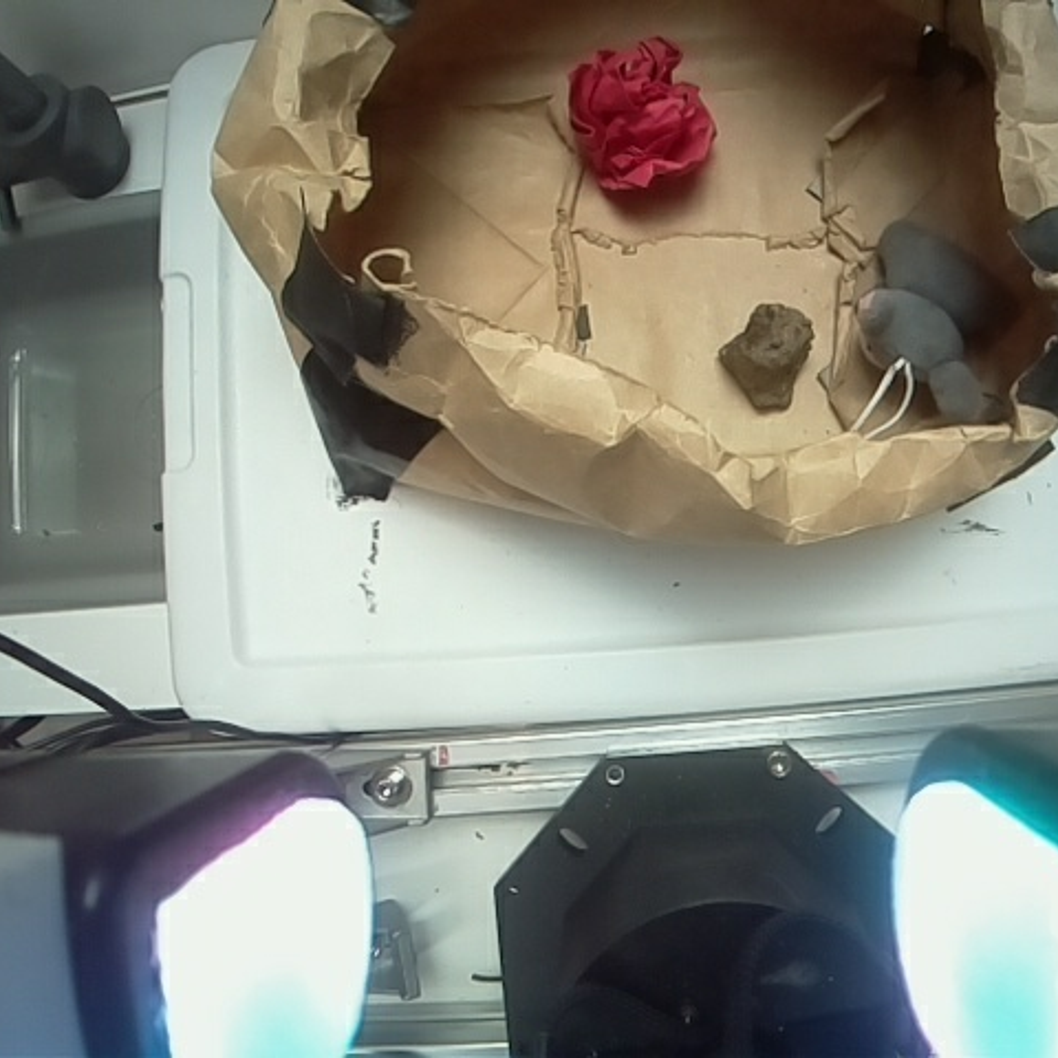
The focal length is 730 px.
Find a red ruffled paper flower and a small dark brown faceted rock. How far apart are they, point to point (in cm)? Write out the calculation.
Red ruffled paper flower: at (642, 126), depth ≈ 26.4 cm
Small dark brown faceted rock: at (765, 358), depth ≈ 26.5 cm
Gap in the image plane ≈ 9.7 cm
Depth gap = 26.5 − 26.4 = 0.1 cm
Total distance = √(gap in the image plane² + depth gap²) = √(9.7² + 0.1²) = 9.7 cm
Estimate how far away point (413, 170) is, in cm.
29.4
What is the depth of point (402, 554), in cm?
28.4
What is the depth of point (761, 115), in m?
0.287
